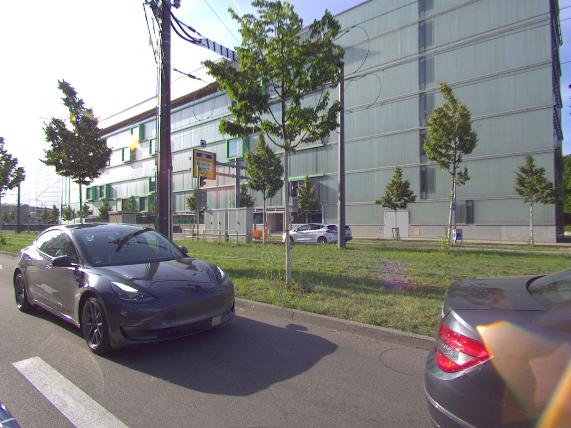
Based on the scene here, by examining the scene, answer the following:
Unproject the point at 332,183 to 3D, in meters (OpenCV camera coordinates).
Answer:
(5.54, -3.54, 43.27)

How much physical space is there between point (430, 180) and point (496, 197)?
229 inches

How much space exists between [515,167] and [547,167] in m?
2.14

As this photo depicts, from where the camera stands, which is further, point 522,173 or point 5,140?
point 522,173

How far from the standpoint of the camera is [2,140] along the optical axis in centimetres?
2084

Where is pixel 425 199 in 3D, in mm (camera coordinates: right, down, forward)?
(13884, -1439, 36591)

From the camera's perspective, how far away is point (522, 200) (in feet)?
104

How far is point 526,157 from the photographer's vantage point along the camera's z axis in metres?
31.6

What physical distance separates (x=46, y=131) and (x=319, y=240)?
52.4 feet

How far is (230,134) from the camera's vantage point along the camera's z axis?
22.4 ft

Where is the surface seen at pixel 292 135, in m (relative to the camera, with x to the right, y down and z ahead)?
(0.14, -1.53, 7.15)

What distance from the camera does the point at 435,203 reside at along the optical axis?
118ft

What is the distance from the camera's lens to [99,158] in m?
13.6

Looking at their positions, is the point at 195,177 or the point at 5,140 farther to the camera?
the point at 195,177

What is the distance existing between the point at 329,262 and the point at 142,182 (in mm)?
66036

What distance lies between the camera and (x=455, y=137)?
47.8 ft

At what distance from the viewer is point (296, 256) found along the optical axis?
15047 millimetres

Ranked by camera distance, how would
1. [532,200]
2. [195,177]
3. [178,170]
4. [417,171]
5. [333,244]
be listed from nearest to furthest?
[333,244] < [195,177] < [532,200] < [417,171] < [178,170]

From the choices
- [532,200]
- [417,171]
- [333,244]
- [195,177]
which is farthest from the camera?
[417,171]

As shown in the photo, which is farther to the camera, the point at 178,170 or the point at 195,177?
the point at 178,170

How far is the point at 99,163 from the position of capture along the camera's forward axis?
13.4 m

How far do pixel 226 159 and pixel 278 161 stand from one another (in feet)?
111

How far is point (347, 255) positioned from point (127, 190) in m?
69.5
